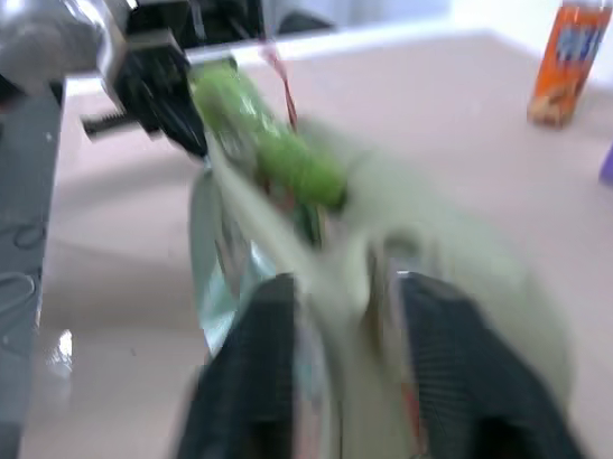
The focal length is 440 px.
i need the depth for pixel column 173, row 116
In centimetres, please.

30.4 centimetres

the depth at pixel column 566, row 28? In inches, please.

20.1 inches

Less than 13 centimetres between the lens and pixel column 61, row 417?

no

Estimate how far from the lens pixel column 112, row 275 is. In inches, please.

15.3 inches

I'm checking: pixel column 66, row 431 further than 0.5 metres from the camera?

no

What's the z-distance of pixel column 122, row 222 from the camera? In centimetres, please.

44.5 centimetres

